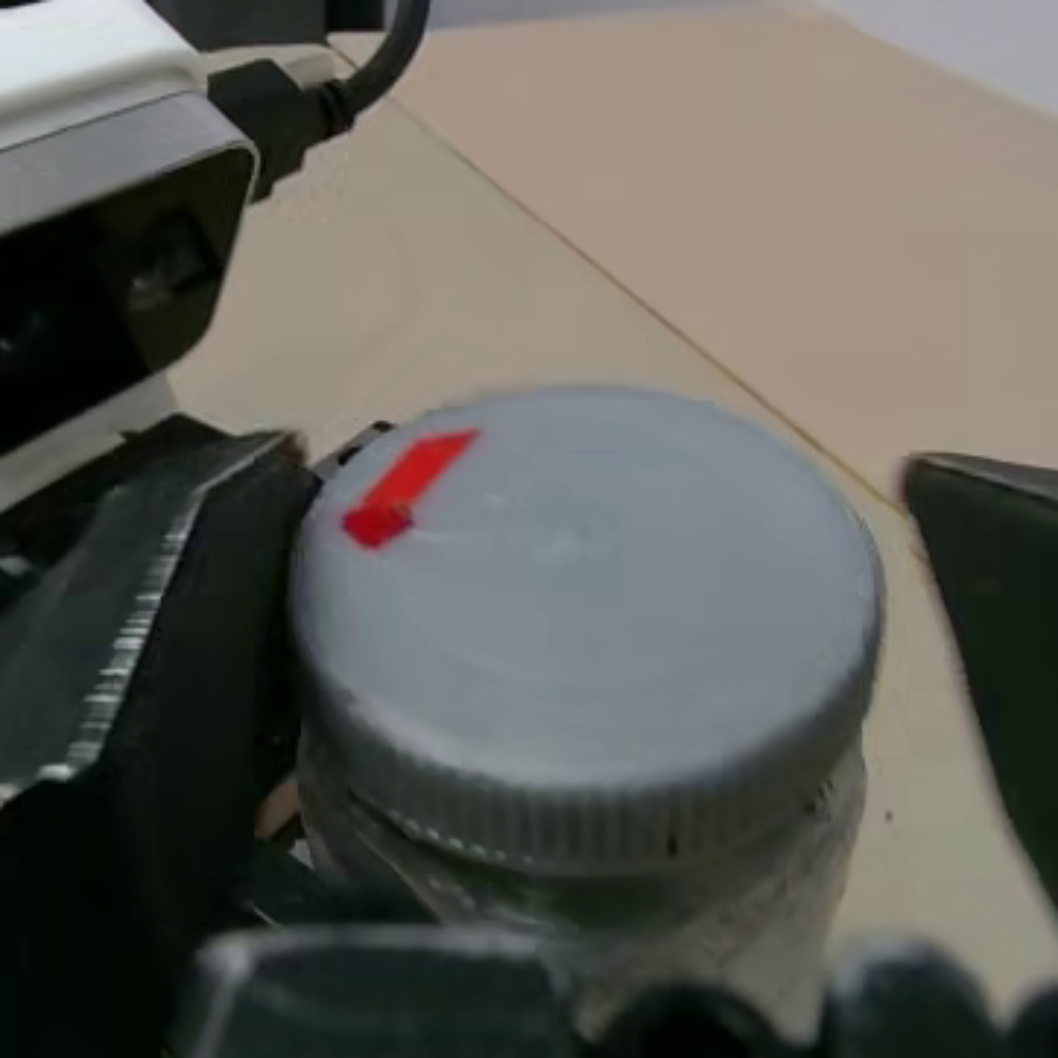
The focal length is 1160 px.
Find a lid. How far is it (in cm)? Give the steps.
Position in the image: (588, 653)
Edge pixels: (296, 631), (878, 631)
Size in the image = 878 − 296 = 582 px
Real size ≈ 4.2 cm
Depth = focal length × real size / size in the image = 1160 × 4.2 / 582 = 8.4 cm
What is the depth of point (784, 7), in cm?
82.8
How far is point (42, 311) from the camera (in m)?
0.127
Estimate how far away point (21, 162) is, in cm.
11.8
